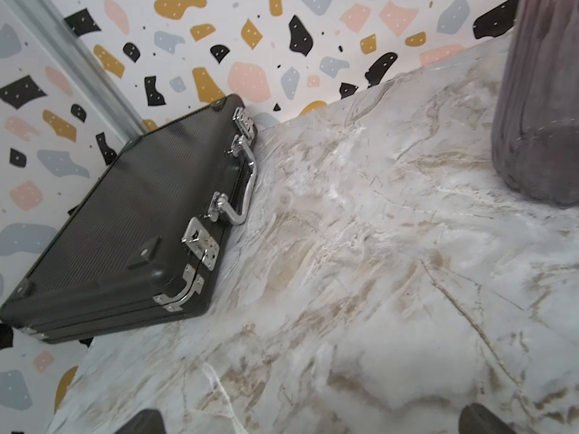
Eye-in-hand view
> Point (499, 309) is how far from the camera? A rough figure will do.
Approximately 0.17 meters.
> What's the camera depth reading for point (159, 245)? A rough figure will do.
Approximately 0.25 meters.
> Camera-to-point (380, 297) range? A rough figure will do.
Approximately 0.21 meters.
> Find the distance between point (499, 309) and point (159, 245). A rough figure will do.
Approximately 0.24 meters.
